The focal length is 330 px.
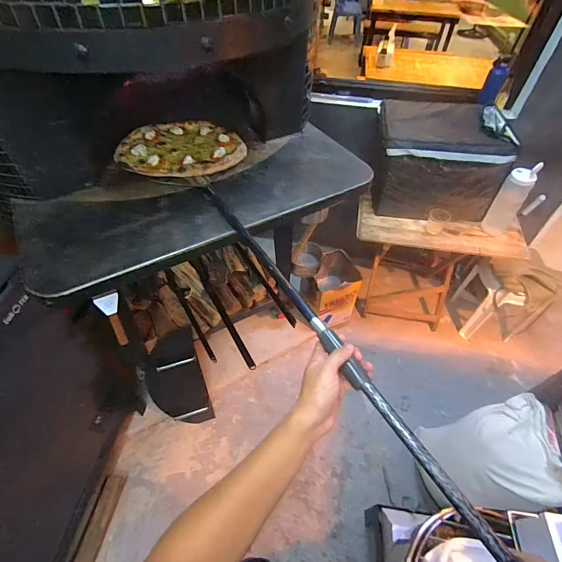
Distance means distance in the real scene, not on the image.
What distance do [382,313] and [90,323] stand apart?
148.8 cm

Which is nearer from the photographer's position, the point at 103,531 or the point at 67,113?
the point at 67,113

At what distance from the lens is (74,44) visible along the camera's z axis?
1.544 ft

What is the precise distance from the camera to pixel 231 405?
160.2 centimetres

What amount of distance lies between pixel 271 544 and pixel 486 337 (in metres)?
1.486

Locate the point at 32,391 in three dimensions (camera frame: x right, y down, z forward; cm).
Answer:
(-83.4, 37.0, 111.1)

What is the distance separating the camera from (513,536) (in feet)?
2.442

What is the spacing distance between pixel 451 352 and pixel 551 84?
134.1cm

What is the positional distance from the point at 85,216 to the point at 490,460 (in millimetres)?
1412

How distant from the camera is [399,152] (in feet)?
4.256

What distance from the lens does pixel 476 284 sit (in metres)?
1.819

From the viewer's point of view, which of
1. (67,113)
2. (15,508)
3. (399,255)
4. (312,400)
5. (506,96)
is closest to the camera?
(312,400)

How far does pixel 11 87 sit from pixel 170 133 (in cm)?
35.8

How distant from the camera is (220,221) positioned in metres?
0.733

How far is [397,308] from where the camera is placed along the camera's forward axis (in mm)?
1943

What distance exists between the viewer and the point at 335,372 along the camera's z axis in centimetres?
45.3

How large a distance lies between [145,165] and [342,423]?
131.3 centimetres

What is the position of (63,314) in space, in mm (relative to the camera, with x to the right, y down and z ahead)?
(-806, 123, 1230)

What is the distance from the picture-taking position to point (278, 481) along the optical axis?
423mm

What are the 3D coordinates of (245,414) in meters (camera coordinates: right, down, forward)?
(-0.170, 0.636, 1.579)

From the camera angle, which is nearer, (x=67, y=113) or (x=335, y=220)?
(x=67, y=113)

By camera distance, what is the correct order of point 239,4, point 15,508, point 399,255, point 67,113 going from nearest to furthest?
point 239,4
point 67,113
point 15,508
point 399,255

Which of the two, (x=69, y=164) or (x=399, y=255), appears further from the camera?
(x=399, y=255)
